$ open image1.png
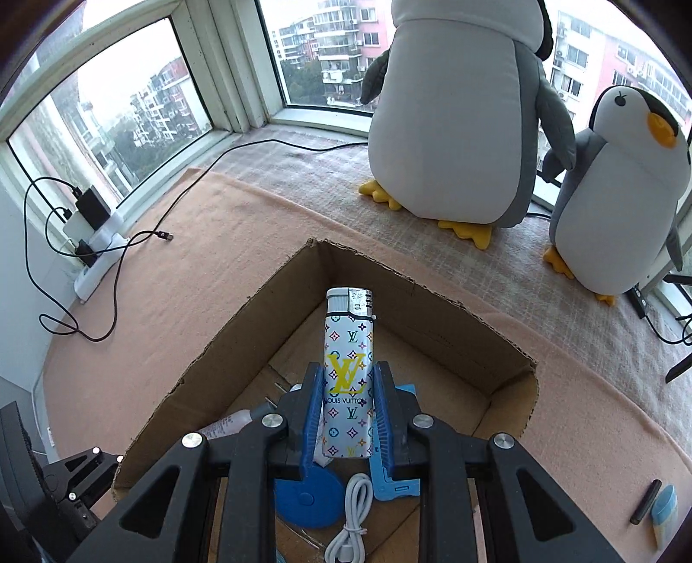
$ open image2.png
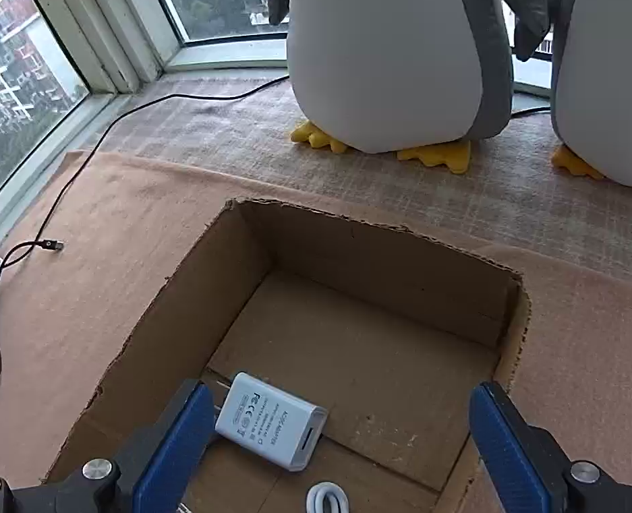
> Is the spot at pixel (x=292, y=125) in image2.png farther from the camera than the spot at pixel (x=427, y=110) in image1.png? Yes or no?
Yes.
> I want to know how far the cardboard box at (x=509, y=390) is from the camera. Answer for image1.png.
13.9 centimetres.
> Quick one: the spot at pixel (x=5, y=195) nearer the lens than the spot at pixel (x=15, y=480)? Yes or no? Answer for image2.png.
No.
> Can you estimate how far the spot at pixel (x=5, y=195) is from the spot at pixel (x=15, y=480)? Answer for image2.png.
38.7 centimetres.
